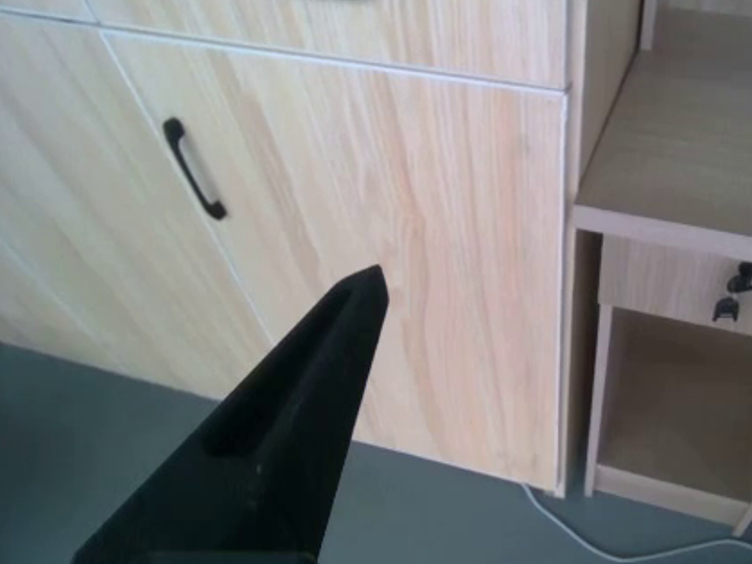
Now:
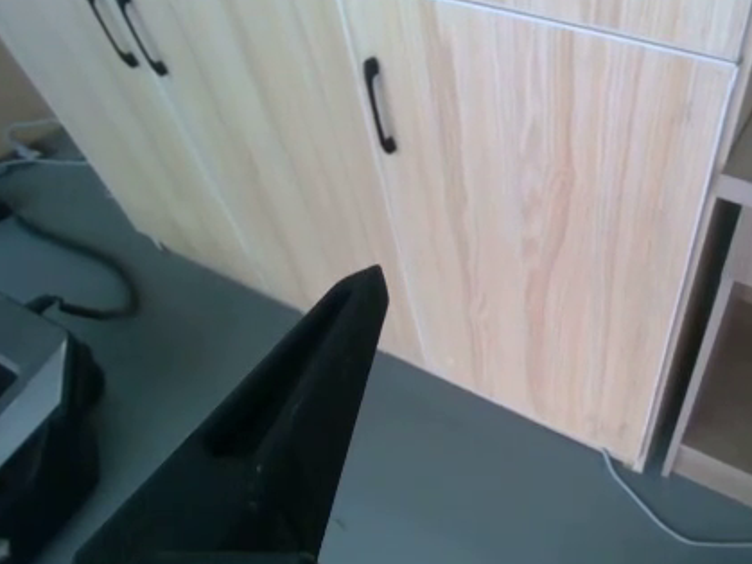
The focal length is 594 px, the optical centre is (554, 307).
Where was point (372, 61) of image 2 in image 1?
[173, 123]
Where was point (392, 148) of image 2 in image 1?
[220, 213]
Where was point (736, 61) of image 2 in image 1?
[564, 89]
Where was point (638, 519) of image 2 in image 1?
[566, 548]
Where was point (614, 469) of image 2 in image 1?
[536, 499]
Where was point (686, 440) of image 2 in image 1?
[601, 461]
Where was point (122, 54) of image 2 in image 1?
out of view
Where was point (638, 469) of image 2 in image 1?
[559, 495]
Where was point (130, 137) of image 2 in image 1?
out of view
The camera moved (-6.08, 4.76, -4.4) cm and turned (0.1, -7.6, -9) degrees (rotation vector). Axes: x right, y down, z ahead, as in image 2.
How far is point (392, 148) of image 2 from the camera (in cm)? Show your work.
Same point in image 1: (220, 213)
Lens distortion: small
Without the rotation = (220, 213) rotated by (-0.1, 7.6, 9) degrees = (334, 178)
Parallax in x = 334 − 392 = -58 px
Pixels from centre = 334 − 554 = -220 px
Depth = (focal length × move right − pixels from centre × move ahead) ÷ parallax = (594 × (-6.08) − (-220) × (-4.4)) ÷ (-58) = (-3611.52 − 968) ÷ (-58) = -4579.52 ÷ (-58) = 79.0 cm
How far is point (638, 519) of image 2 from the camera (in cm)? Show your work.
Same point in image 1: (566, 548)
Lens distortion: small
Without the rotation = (566, 548) rotated by (-0.1, 7.6, 9) degrees = (607, 556)
Parallax in y = 556 − 519 = 37 px
Pixels from centre = 556 − 307 = 249 px
Depth = (focal length × move down − pixels from centre × move ahead) ÷ parallax = (594 × 4.76 − 249 × (-4.4)) ÷ 37 = (2827.44 − (-1095.6)) ÷ 37 = 3923.04 ÷ 37 = 106.0 cm
